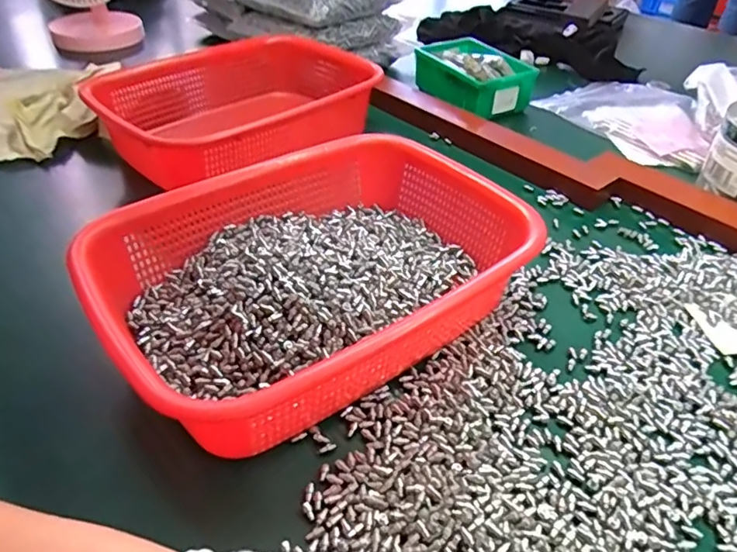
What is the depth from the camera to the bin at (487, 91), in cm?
72.0
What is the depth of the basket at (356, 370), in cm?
38.4
